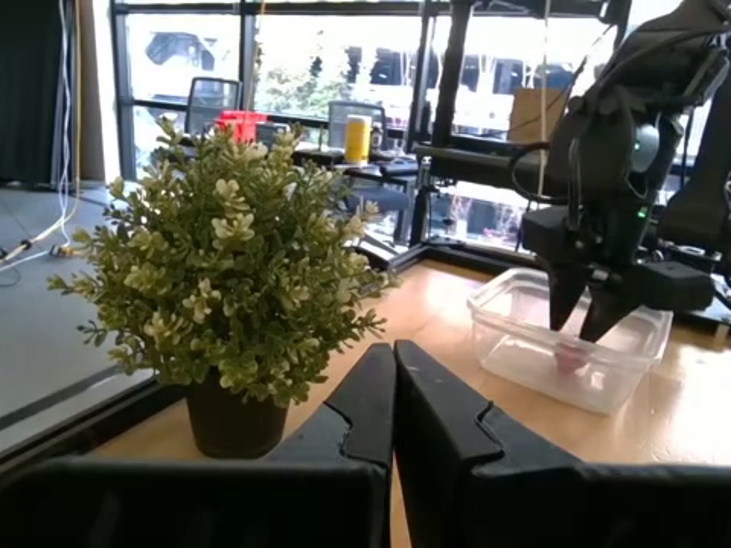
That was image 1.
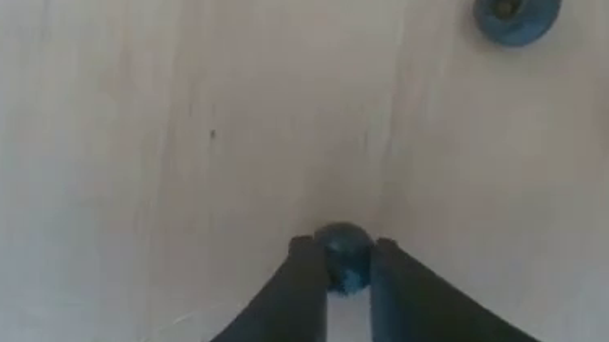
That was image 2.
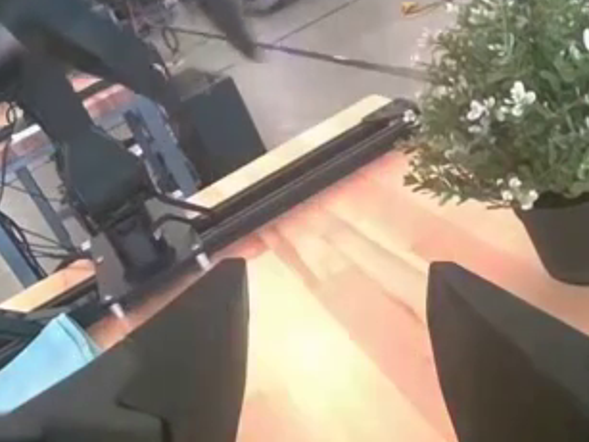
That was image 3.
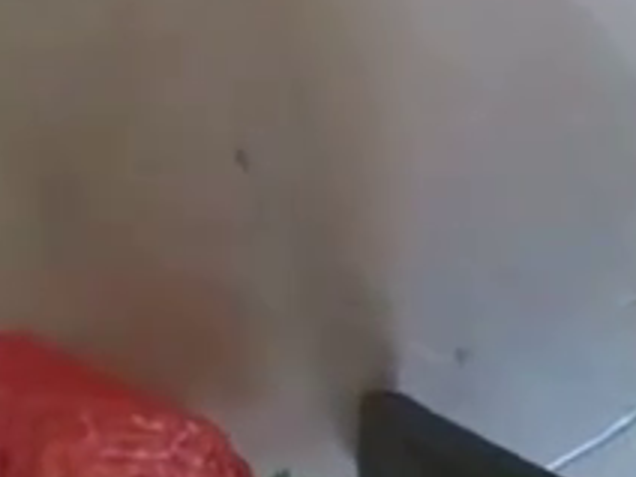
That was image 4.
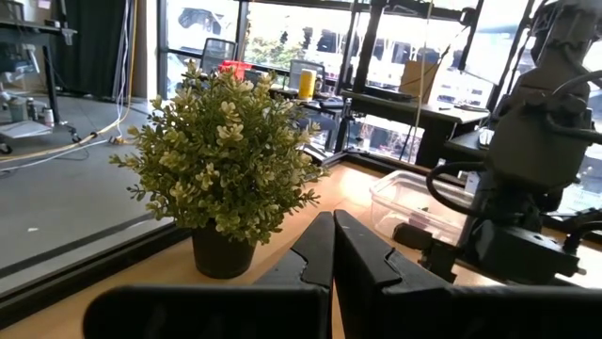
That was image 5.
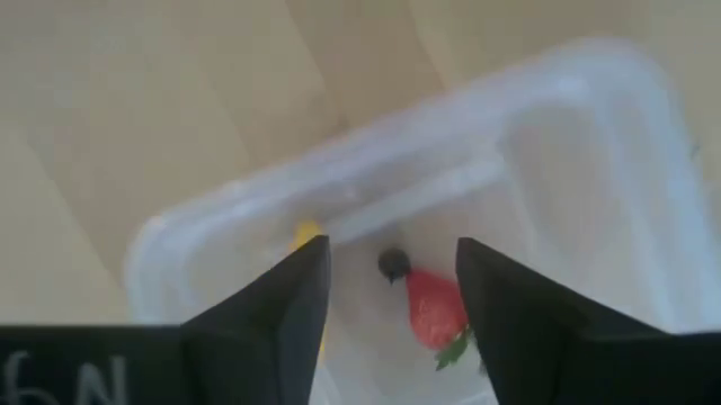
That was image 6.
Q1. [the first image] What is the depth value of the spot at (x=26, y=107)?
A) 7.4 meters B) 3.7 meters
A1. B

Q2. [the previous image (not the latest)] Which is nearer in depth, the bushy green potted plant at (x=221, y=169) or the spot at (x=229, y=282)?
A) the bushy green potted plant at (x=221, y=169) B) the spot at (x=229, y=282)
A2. A

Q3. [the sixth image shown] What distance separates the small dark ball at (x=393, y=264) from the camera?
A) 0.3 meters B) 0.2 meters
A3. B

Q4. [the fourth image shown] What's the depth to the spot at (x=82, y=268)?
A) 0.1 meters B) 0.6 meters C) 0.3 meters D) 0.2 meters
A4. A

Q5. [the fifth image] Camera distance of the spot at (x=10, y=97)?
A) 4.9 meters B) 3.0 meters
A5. B

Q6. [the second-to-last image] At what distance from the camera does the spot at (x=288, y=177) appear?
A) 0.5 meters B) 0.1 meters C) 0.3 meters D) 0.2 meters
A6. C

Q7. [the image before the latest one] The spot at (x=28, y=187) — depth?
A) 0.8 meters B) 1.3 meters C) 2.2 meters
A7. C

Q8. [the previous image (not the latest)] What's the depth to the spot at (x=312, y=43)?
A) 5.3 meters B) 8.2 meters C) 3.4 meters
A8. C

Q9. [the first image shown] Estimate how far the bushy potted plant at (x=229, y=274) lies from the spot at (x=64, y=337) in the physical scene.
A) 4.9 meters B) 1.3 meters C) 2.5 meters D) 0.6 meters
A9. C

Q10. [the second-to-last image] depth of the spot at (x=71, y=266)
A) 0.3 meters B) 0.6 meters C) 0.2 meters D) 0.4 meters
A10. A

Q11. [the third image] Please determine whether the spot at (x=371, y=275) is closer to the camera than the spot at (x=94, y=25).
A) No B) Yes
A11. A

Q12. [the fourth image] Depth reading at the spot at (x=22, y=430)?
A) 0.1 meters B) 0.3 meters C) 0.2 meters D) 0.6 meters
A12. A

